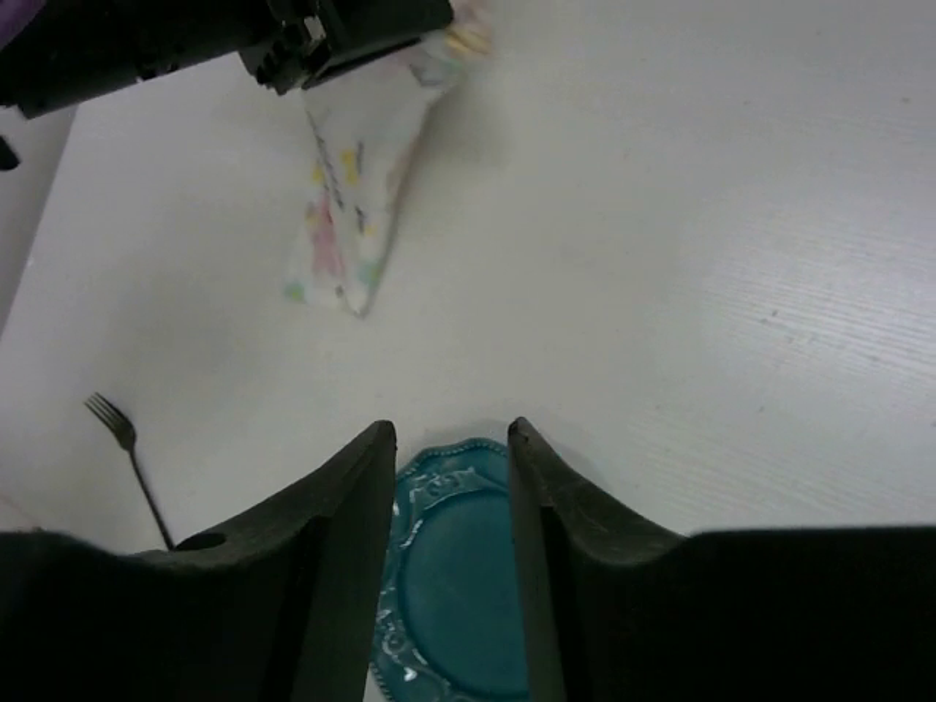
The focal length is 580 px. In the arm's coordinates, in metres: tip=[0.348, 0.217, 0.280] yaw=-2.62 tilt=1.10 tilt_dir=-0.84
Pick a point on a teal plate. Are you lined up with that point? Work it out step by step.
Teal plate: at (449, 628)
Spot straight below the gripper: (609, 447)
Error right in the image ≈ -0.115 m
Error up in the image ≈ -0.122 m
Image right, in the arm's axes = (cos(yaw), sin(yaw)) = (cos(-2.62), sin(-2.62)) = (-0.867, -0.498)
Image up, in the arm's axes = (-sin(yaw), cos(yaw)) = (0.498, -0.867)
Move = error right × image right + error up × image up = -0.115 × (-0.867, -0.498) + (-0.122) × (0.498, -0.867) = (0.039, 0.163) m
Target = tip + move = (0.348, 0.217) + (0.039, 0.163) = (0.387, 0.380) m
Distance to move = √(0.039² + 0.163²) = 0.168 m
Lined up (within 0.02 m)? 0.168 ≥ 0.02, so no
